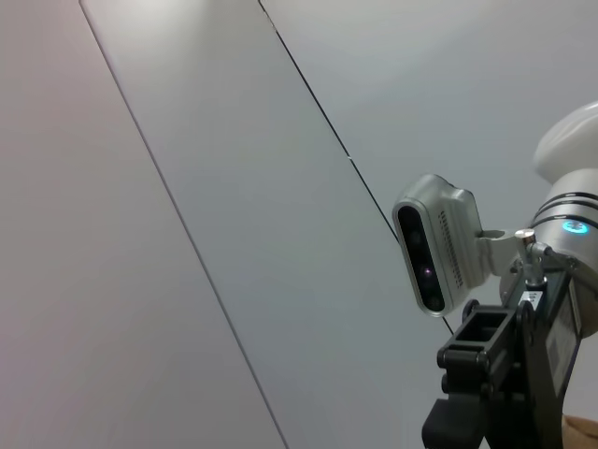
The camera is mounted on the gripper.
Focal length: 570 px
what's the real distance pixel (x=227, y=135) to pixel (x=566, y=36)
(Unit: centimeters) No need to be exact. 45
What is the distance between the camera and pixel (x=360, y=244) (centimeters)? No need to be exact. 75
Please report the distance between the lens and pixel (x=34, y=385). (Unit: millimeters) 384
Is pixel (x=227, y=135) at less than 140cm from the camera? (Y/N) Y
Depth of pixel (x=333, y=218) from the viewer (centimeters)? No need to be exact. 74
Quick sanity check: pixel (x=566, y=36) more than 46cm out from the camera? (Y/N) Y
